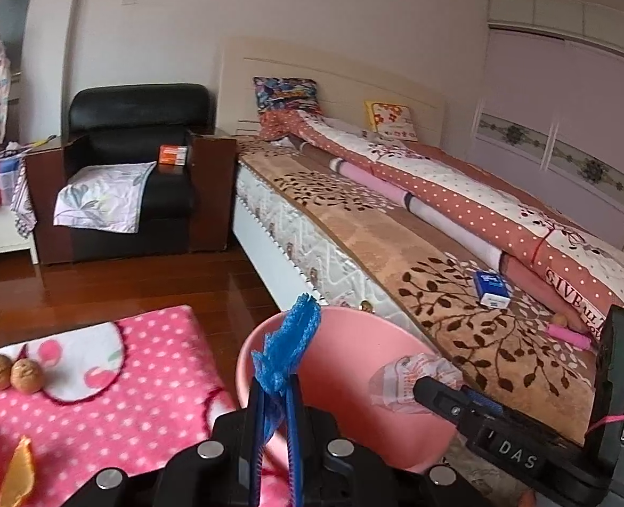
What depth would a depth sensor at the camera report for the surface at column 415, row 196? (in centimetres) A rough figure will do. 87 centimetres.
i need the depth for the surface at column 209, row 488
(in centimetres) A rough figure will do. 6 centimetres.
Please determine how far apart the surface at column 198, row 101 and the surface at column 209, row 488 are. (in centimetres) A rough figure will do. 194 centimetres.
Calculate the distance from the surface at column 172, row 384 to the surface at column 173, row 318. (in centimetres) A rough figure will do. 9 centimetres.
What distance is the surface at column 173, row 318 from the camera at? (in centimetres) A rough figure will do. 34 centimetres.
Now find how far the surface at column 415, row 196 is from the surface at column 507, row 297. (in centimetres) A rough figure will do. 44 centimetres.
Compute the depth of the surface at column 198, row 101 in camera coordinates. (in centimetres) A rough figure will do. 165 centimetres.
